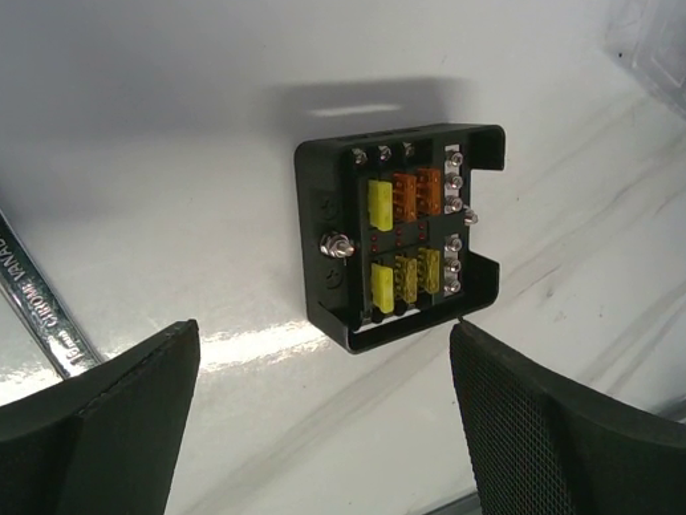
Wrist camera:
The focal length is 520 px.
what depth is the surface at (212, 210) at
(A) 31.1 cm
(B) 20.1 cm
(B)
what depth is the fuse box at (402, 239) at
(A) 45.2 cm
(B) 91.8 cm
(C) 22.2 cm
(C)
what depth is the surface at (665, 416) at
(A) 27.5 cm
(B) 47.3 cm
(B)
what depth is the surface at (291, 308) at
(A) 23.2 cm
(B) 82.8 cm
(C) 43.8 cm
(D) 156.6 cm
(A)
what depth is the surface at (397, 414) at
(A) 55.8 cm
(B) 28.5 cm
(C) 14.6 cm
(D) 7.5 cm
(B)
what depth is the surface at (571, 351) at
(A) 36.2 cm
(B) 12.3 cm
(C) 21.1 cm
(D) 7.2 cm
(A)
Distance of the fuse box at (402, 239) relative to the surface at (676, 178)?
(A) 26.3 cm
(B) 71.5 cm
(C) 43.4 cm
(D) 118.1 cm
(A)
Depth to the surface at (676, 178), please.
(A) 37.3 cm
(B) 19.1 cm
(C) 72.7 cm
(A)
